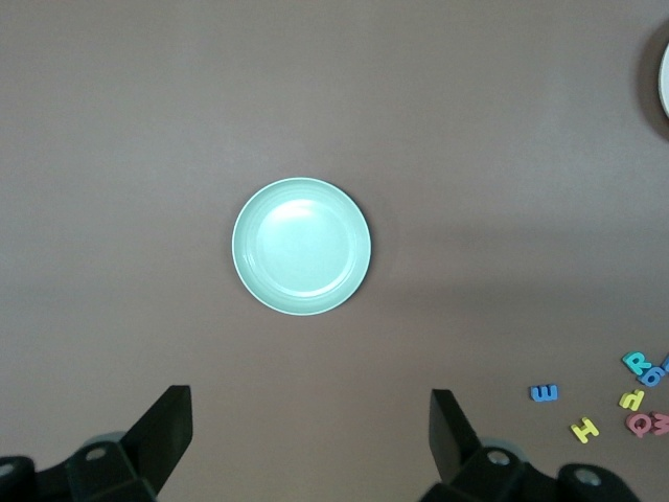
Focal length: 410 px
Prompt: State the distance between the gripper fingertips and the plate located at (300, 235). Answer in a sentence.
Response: The straight-line distance between the gripper tips and the plate located at (300, 235) is 44.7 centimetres.

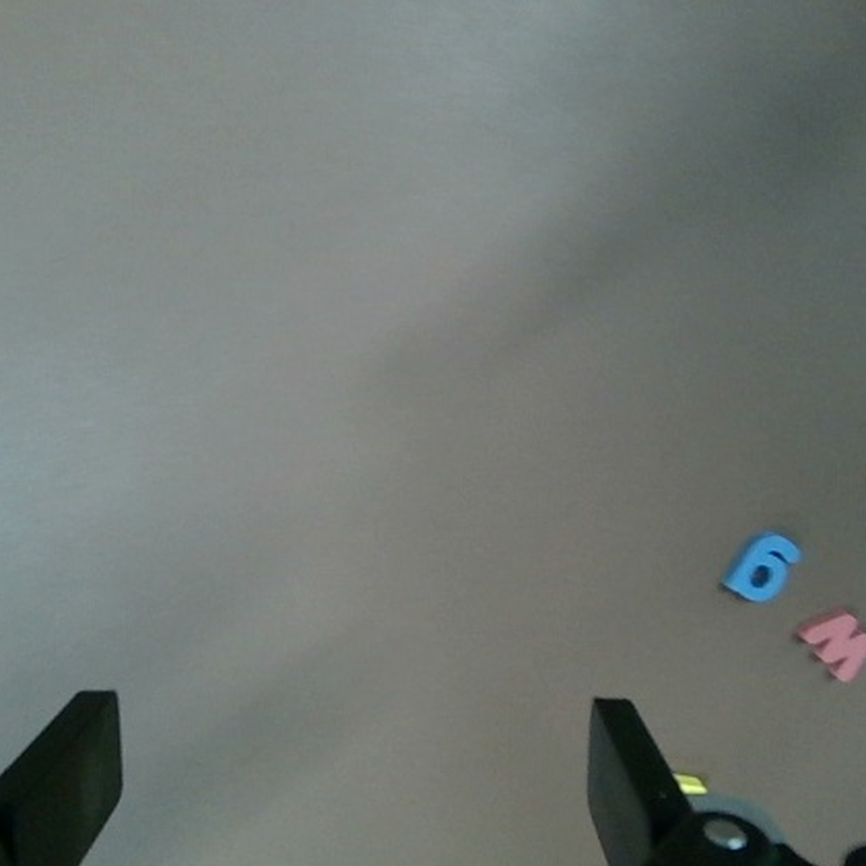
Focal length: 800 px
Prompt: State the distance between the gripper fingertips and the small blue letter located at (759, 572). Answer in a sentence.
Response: The straight-line distance between the gripper tips and the small blue letter located at (759, 572) is 27.6 centimetres.

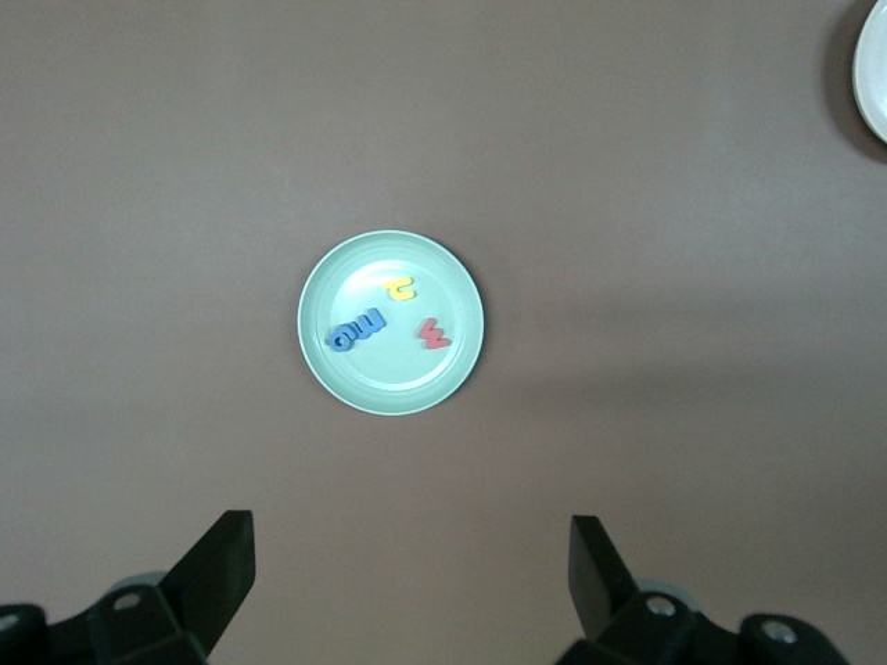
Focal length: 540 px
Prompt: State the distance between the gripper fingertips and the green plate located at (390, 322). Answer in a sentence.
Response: The straight-line distance between the gripper tips and the green plate located at (390, 322) is 44.2 centimetres.

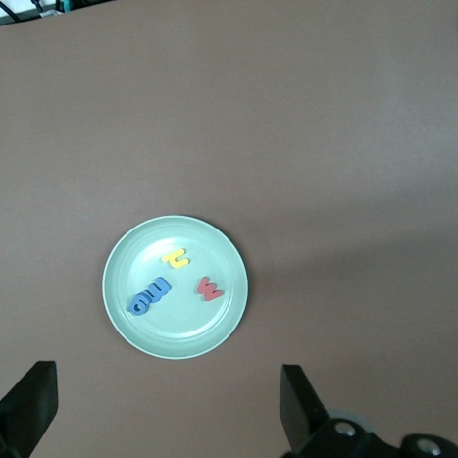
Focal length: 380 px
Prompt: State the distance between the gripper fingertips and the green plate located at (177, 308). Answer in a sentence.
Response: The straight-line distance between the gripper tips and the green plate located at (177, 308) is 38.2 centimetres.

